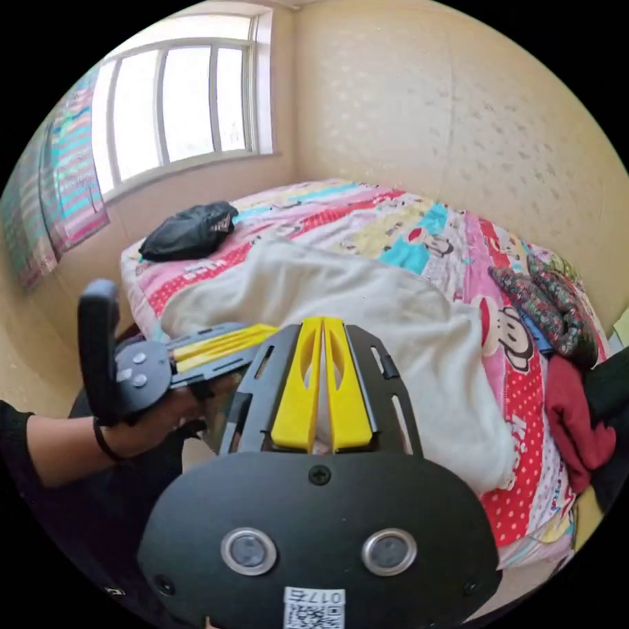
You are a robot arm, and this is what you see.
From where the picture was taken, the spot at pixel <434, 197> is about 115 cm away.
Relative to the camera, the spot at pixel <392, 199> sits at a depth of 101 cm.
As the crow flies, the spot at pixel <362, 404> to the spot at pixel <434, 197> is 169 cm.
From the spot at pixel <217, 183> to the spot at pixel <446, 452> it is 181 cm.
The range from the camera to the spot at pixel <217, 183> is 120 cm.
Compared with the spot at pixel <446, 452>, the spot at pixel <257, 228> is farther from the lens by 50 cm.
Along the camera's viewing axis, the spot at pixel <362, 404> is 7 cm out.
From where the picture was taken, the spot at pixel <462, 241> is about 64 cm away.
